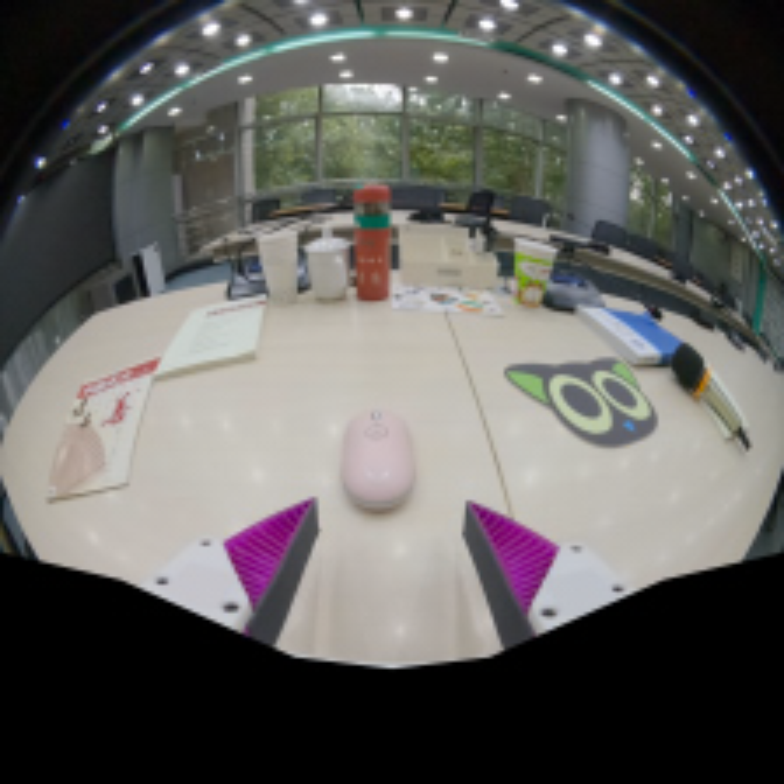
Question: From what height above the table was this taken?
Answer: about 8.5 inches

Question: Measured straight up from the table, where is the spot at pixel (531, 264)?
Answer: about 3.7 inches

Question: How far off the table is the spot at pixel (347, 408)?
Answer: about 0.0 inches

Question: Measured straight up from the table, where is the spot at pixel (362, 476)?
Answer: about 1.1 inches

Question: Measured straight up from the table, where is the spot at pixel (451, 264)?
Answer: about 2.0 inches

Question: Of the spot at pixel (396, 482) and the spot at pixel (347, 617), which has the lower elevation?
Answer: the spot at pixel (347, 617)

